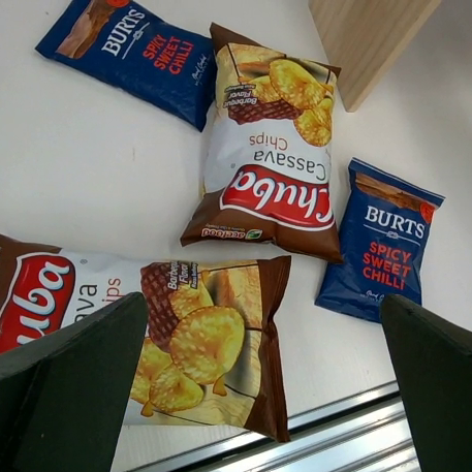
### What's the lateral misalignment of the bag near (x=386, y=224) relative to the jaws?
right 140 millimeters

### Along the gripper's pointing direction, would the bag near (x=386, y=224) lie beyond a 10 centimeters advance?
yes

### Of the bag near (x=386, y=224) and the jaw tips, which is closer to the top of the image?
the bag near (x=386, y=224)

